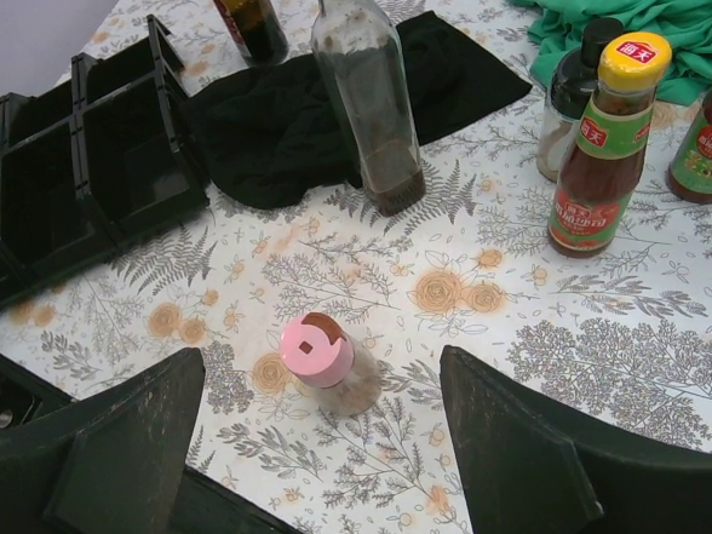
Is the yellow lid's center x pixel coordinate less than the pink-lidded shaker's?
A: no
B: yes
A
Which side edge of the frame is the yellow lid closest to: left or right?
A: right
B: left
A
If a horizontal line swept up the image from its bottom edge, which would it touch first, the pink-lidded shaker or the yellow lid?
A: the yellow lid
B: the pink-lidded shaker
B
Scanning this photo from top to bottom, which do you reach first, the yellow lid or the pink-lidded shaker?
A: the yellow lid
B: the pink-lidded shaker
A
